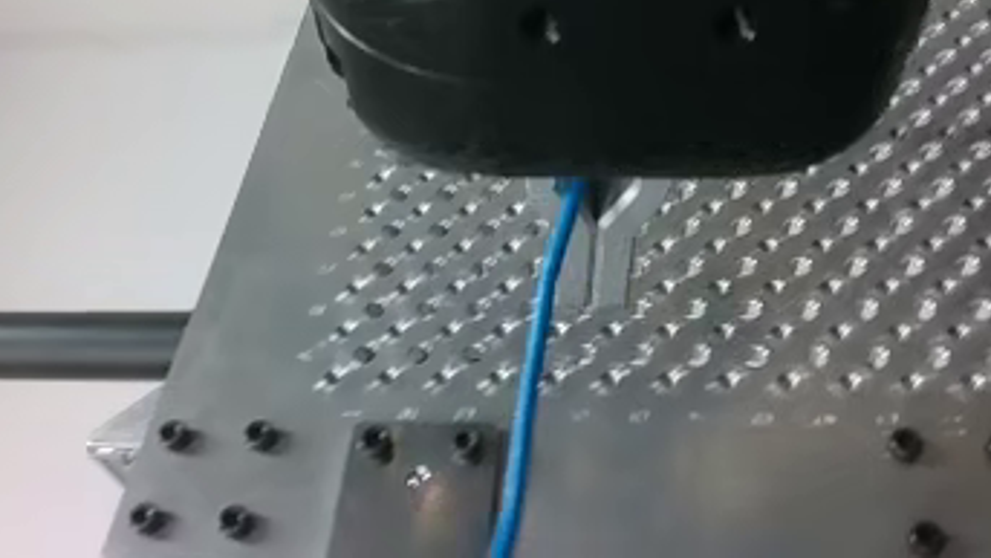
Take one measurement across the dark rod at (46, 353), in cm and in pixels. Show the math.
Actual size ≈ 2.7 cm
Edge pixels: (46, 313), (46, 377)
Apparent size = 377 − 313 = 64 px
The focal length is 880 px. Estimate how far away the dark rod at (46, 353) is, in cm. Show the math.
Depth = focal length × actual size / apparent size = 880 × 2.7 / 64 = 37.1 cm
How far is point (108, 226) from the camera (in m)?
1.345
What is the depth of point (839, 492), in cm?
27.3
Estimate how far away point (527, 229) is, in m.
0.356
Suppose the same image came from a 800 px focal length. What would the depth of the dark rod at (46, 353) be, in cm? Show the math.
Depth = focal length × actual size / apparent size = 800 × 2.7 / 64 = 33.8 cm
